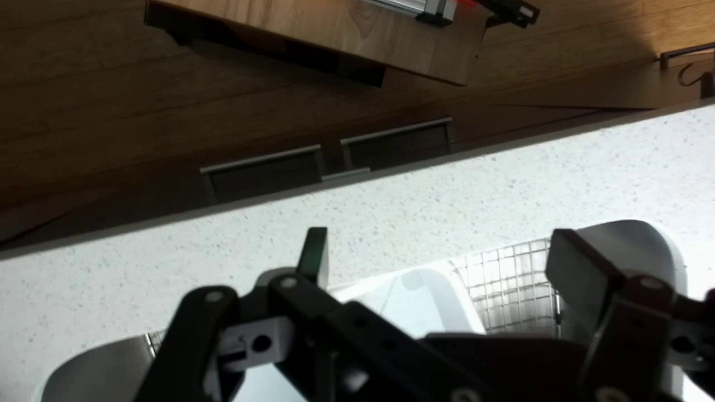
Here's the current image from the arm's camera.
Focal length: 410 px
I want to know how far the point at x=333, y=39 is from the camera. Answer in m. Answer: Maybe 0.475m.
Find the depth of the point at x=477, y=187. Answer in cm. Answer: 36.0cm, roughly.
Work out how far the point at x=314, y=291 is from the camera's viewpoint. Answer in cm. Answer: I'd say 11.2cm.
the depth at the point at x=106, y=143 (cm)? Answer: Approximately 119.5cm.
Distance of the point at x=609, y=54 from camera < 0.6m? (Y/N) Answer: N
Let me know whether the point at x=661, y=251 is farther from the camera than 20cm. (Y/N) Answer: Y
